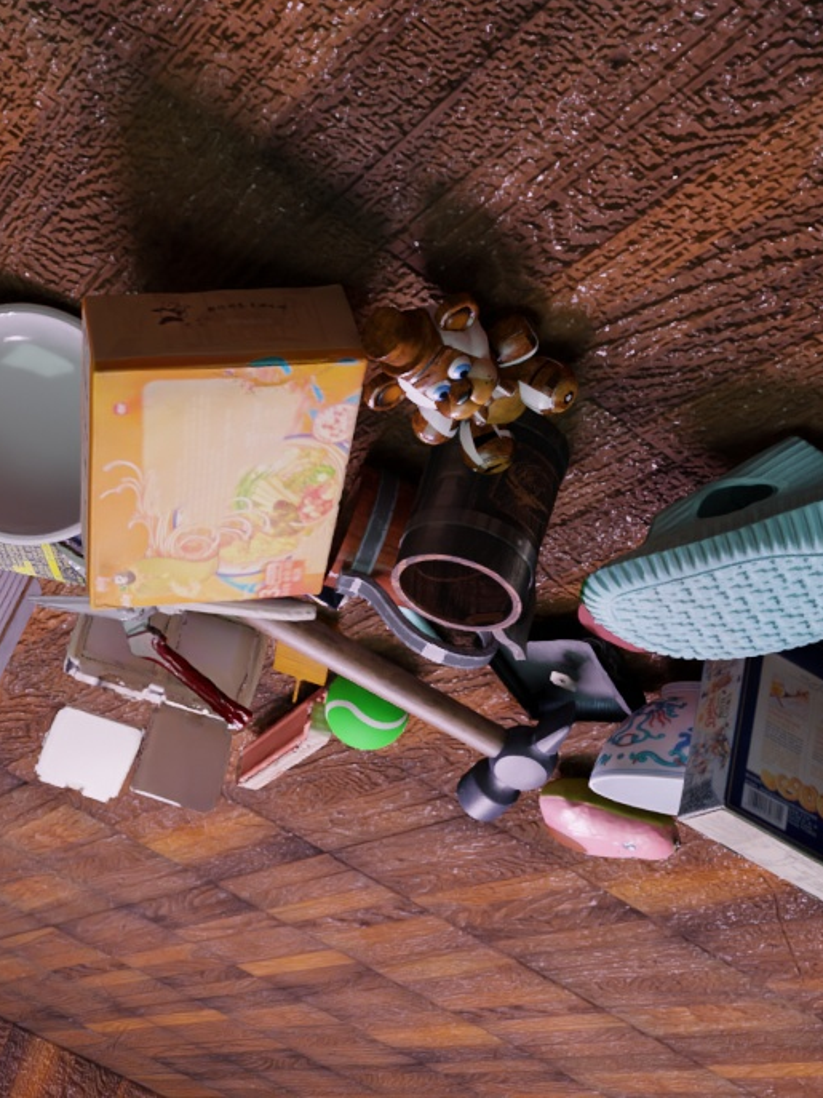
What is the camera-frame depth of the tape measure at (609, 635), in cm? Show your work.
Edges: (578, 605), (644, 653)
True size across the line of sight ≈ 5.2 cm
Size in the image = √((644 − 578)² + (653 − 605)²) = 82 px
Focal length ≈ 1470 px
Distance = focal length × true size ÷ size in the image = 1470 × 5.2 ÷ 82 = 93.2 cm
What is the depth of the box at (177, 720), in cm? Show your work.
Edges: (154, 612), (107, 802)
True size across the line of sight ≈ 14.2 cm
Size in the image = √((154 − 107)² + (802 − 612)²) = 196 px
Distance = focal length × true size ÷ size in the image = 1470 × 14.2 ÷ 196 = 106.5 cm
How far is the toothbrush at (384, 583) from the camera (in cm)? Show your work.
Edges: (387, 526), (438, 639)
True size across the line of sight ≈ 8.6 cm
Size in the image = √((438 − 387)² + (639 − 526)²) = 124 px
Distance = focal length × true size ÷ size in the image = 1470 × 8.6 ÷ 124 = 102.0 cm
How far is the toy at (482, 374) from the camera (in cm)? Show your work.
Edges: (363, 389), (578, 389)
True size across the line of sight ≈ 11.2 cm
Size in the image = 578 − 363 = 215 px
Distance = focal length × true size ÷ size in the image = 1470 × 11.2 ÷ 215 = 76.6 cm
